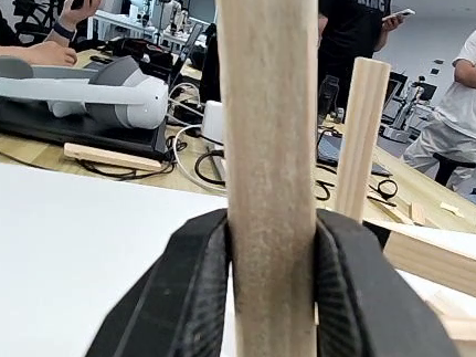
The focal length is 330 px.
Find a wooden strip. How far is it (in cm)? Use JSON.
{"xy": [266, 0], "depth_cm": 7.2}
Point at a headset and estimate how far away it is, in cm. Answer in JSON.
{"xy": [118, 95], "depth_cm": 51.9}
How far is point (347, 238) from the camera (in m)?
0.08
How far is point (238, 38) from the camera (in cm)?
7.5
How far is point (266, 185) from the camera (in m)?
0.08
